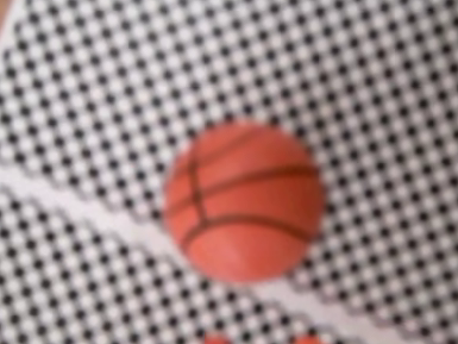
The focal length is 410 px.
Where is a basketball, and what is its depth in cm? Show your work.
Location: (244, 202)
Opposite edges: (165, 202), (324, 202)
Apparent size = 324 - 165 = 159 px
Actual size ≈ 5.2 cm
Depth = focal length * actual size / apparent size = 410 * 5.2 / 159 = 13.4 cm
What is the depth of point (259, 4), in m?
0.180
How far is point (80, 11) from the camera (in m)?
0.179
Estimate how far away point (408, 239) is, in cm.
18.7
